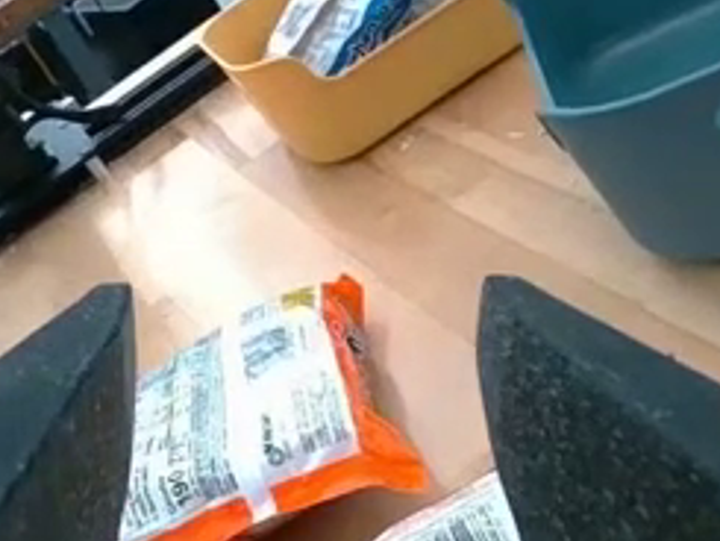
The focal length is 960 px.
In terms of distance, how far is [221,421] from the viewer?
32.3 cm

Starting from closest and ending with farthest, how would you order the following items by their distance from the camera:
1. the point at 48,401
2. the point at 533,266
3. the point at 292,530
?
the point at 48,401, the point at 292,530, the point at 533,266

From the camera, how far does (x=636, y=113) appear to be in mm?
299

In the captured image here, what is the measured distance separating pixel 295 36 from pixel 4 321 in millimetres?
262

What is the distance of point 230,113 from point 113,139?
0.113m

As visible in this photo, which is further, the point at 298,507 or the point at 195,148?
the point at 195,148

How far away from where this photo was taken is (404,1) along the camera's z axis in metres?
0.515

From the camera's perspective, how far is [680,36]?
47.3 centimetres

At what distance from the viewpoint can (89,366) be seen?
0.084 metres

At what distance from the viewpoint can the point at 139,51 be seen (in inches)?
95.06

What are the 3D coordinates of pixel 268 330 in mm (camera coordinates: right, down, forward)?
(-35, 22, 361)

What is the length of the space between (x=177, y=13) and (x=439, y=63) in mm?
2173

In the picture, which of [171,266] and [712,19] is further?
[171,266]

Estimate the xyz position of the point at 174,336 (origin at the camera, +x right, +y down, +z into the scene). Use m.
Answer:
(-0.095, 0.034, 0.484)

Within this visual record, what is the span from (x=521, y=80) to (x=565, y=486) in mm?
451

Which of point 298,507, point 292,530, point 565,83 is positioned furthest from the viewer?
point 565,83

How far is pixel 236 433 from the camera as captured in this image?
31.5cm

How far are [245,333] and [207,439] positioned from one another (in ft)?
0.189

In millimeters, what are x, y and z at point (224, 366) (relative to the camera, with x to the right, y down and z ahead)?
(-51, 35, 351)

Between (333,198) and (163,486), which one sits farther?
(333,198)

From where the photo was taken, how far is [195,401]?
0.340m

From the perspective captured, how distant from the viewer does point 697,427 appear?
0.238 feet

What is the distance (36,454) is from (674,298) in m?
0.305
